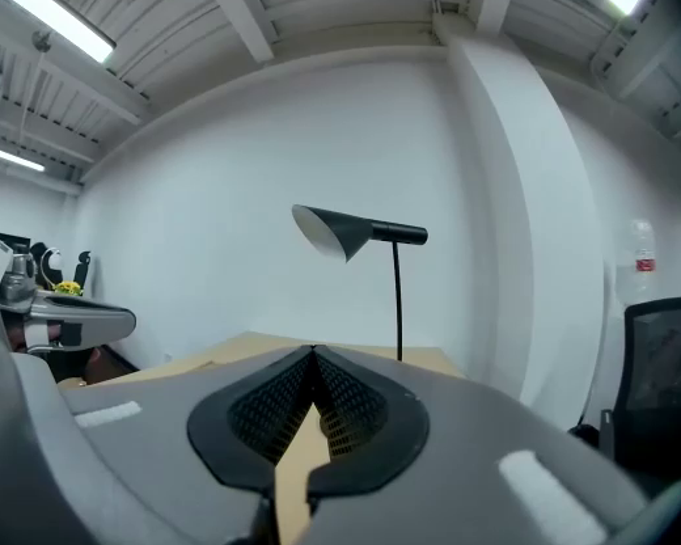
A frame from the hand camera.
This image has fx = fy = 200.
the spot at pixel (185,94) range from camera: 1093 millimeters.
the spot at pixel (166,96) observed depth: 1147 millimeters.
farther from viewpoint the spot at pixel (147,283) vs the spot at pixel (351,343): The spot at pixel (147,283).
estimated 3D distance, the spot at pixel (221,130) to the spot at pixel (351,343): 1716 millimeters.
camera depth of the spot at pixel (233,108): 1087 millimeters.
